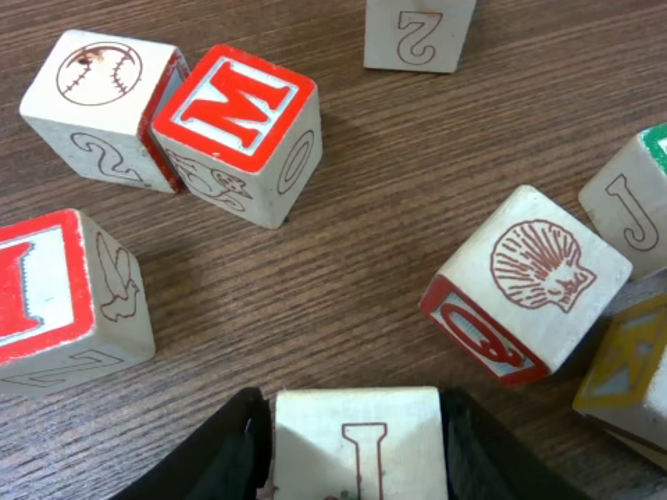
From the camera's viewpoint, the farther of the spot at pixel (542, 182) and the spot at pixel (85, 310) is the spot at pixel (542, 182).
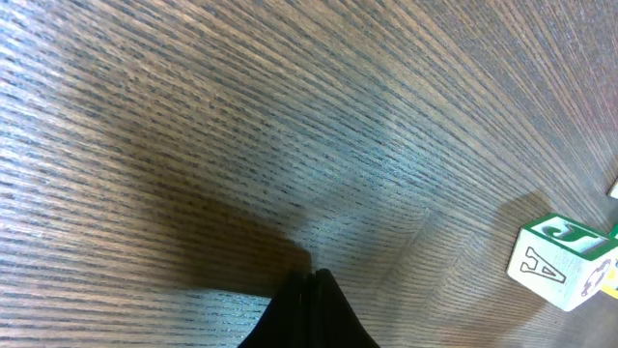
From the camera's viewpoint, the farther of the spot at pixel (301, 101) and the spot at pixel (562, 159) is the spot at pixel (562, 159).
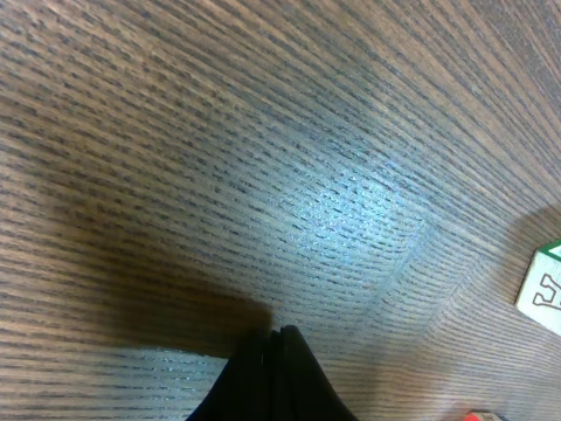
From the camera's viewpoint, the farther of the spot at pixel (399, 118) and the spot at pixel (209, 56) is the spot at pixel (399, 118).
